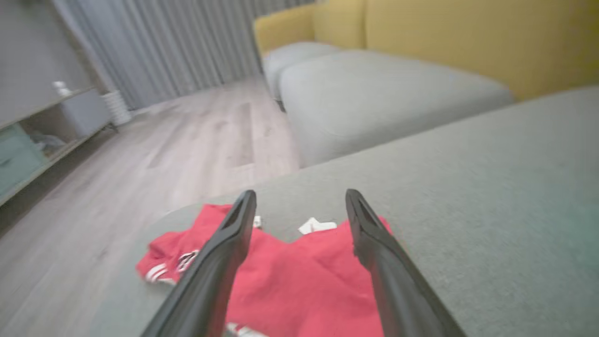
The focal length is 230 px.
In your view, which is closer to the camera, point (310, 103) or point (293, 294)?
point (293, 294)

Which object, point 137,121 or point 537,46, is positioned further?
point 137,121

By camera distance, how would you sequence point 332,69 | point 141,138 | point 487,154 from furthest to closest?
point 141,138 > point 332,69 > point 487,154

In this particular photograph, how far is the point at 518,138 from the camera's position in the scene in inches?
13.28

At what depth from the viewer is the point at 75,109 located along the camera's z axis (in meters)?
1.867

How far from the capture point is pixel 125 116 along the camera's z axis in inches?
102.59

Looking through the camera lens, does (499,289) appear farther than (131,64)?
No

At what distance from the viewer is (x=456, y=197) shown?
0.885 ft

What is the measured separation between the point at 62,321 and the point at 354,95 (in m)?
1.184

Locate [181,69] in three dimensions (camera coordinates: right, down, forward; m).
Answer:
(-1.630, -1.512, 3.105)

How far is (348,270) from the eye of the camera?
8.04 inches

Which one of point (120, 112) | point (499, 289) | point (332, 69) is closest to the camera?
point (499, 289)

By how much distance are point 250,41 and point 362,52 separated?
2.444 metres

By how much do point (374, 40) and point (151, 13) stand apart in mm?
2936

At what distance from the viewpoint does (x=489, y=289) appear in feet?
0.614

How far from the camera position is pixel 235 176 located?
1.172 meters

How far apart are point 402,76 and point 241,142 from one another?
104.9 cm

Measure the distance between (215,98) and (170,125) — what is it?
747mm

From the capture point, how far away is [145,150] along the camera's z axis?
1771 millimetres

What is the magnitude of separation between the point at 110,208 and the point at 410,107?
145.1cm

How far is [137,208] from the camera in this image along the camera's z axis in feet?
3.683

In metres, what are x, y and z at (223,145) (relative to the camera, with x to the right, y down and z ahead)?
(-0.501, -0.221, 1.507)

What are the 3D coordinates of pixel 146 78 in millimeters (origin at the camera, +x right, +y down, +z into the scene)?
(-2113, -1384, 3070)
